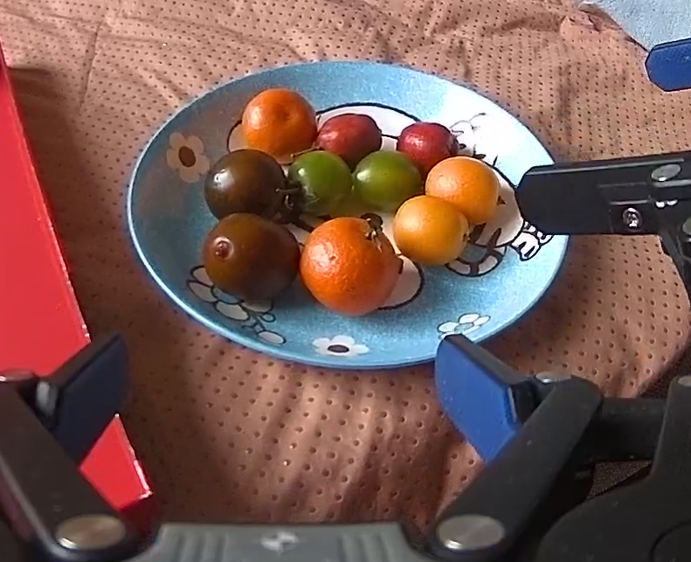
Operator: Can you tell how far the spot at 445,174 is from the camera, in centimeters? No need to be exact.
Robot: 30
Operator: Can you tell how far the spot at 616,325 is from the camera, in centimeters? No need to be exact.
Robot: 27
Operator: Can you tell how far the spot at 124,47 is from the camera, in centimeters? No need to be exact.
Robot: 38
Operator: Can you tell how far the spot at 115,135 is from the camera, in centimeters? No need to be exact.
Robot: 33
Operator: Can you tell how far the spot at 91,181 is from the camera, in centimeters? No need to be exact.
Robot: 31
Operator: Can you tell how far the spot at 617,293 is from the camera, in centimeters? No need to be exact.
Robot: 28
